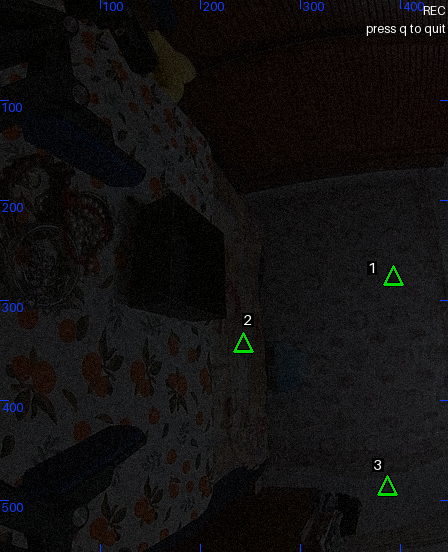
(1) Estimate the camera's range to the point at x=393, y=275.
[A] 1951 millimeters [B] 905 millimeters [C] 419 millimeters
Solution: A
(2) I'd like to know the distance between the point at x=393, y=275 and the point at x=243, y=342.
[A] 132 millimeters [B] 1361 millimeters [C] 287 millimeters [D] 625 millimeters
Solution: B
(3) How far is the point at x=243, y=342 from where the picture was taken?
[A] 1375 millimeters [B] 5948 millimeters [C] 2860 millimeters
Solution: A
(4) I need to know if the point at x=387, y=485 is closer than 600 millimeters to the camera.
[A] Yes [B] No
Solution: B
